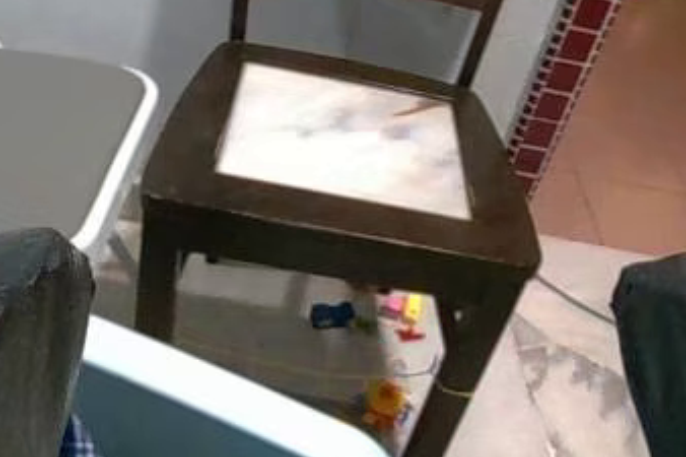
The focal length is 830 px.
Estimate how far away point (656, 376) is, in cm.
9.2
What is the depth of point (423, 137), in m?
1.001
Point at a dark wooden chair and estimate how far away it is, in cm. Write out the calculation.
Position in the image: (354, 141)
Opposite edges: (175, 110), (499, 139)
Span in pixels = sqrt((499 - 175)**2 + (139 - 110)**2) = 325 px
Actual span ~ 39.8 cm
Distance = focal length * actual span / span in pixels = 830 * 39.8 / 325 = 101.6 cm
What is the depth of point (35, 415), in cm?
8.4
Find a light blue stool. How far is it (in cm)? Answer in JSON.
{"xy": [214, 421], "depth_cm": 35.8}
